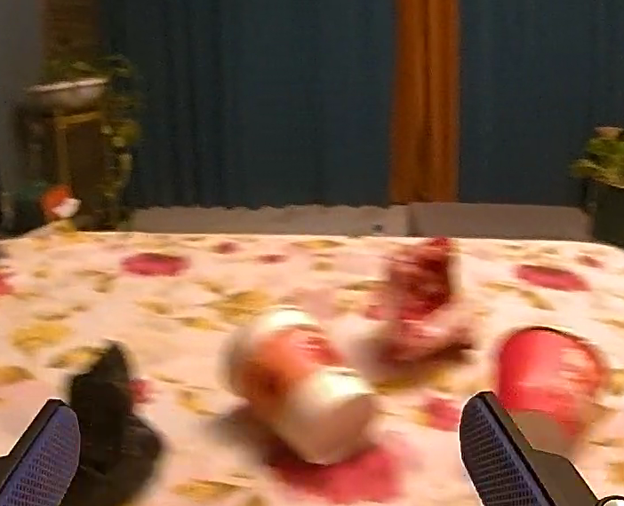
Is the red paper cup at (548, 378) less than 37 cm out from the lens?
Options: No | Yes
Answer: Yes
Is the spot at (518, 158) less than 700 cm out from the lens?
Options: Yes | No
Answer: Yes
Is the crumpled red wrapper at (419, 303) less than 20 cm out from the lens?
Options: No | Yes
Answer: No
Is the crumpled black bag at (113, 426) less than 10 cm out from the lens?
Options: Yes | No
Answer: No
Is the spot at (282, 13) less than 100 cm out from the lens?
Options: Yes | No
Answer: No
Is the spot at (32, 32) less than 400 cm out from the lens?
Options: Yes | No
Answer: Yes
